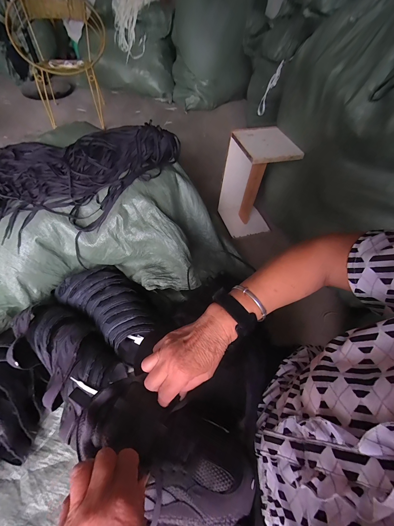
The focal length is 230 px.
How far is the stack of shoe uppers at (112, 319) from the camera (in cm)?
73.3
